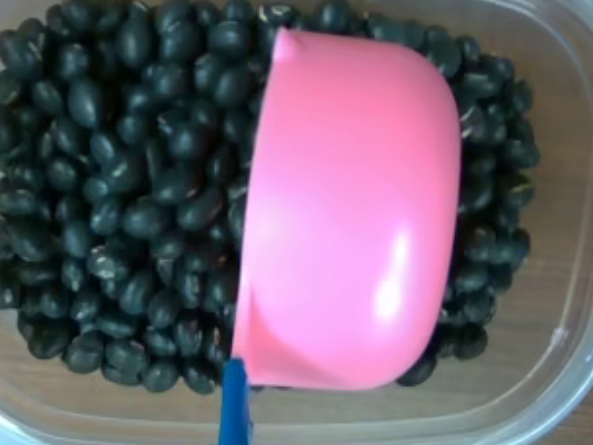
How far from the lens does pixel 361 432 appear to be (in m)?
0.226

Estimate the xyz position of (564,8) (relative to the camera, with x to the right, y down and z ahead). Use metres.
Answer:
(0.055, -0.044, 0.139)

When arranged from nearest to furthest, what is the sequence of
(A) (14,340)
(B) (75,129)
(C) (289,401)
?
(B) (75,129) < (A) (14,340) < (C) (289,401)

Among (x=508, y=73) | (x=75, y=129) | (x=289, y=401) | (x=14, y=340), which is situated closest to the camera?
(x=75, y=129)

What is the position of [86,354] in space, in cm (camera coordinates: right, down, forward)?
(-4.9, 3.1, 14.4)

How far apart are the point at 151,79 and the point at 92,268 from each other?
4.5 cm

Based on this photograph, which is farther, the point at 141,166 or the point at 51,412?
the point at 51,412

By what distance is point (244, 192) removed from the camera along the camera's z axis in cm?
14.5

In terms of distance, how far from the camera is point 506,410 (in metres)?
0.157

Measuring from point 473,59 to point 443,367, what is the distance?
0.114 m

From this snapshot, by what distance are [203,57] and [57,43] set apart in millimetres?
33

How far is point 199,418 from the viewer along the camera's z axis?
21.0 cm

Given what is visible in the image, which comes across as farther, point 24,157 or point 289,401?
point 289,401

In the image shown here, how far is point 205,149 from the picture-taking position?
142mm

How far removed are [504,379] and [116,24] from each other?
7.21 inches

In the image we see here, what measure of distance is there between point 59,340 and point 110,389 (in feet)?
0.204

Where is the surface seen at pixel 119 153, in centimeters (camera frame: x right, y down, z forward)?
(-4.0, -1.5, 13.9)

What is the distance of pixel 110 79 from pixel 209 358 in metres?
0.068

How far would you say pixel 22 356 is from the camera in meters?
0.192

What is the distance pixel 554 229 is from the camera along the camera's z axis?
0.233 metres

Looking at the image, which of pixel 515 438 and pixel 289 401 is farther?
pixel 289 401

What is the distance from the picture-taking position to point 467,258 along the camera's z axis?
0.543ft

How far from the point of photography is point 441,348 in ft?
0.557
